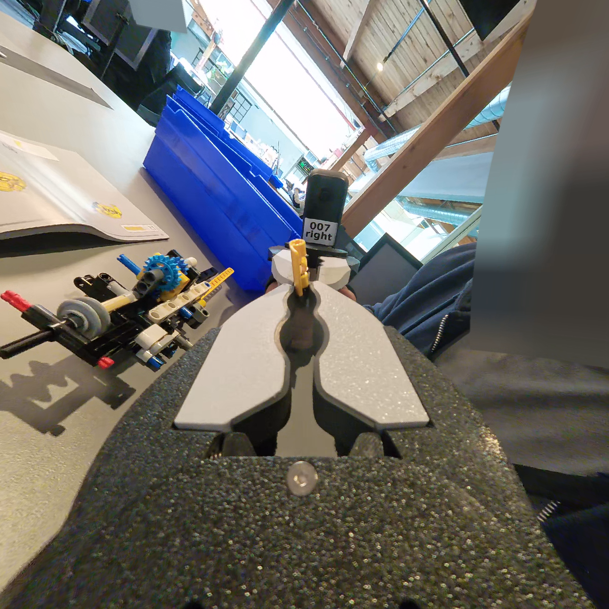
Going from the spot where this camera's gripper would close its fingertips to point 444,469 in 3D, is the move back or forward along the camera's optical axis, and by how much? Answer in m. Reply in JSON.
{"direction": "back", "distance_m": 0.089}

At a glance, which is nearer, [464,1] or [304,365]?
[304,365]

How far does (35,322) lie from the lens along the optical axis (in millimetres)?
100

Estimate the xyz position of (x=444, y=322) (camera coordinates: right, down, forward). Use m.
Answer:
(0.174, 0.022, 0.317)

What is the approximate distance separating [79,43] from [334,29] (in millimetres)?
3874

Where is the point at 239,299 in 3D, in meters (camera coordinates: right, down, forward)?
(-0.080, -0.006, 0.317)

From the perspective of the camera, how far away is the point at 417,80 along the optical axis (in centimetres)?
373.5

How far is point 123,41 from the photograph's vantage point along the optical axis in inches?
52.65

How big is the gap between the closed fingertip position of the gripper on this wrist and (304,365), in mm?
192

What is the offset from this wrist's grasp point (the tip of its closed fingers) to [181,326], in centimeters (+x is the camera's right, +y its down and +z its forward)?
(-10.0, 2.8, 6.4)

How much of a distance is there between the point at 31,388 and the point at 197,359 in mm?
95

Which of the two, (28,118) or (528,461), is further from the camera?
(28,118)

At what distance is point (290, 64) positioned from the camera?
16.198 feet

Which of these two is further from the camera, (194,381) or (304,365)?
(304,365)

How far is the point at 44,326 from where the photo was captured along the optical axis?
10.0 centimetres

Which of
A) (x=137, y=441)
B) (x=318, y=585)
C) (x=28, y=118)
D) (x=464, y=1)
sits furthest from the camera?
(x=464, y=1)

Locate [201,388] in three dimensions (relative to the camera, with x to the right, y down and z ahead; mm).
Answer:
(-29, 24, 72)

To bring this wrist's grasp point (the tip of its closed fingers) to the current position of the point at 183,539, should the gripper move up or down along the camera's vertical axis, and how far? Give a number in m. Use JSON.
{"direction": "down", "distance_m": 0.048}

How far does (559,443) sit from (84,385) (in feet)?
1.100

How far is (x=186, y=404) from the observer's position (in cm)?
6.8

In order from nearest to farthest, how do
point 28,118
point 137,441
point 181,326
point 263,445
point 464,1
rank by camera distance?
point 137,441
point 263,445
point 181,326
point 28,118
point 464,1

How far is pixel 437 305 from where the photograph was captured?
0.365 m

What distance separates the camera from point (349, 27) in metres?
4.060

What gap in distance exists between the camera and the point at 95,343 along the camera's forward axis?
0.107 meters

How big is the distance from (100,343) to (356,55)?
6.364 m

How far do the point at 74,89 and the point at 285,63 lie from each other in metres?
6.225
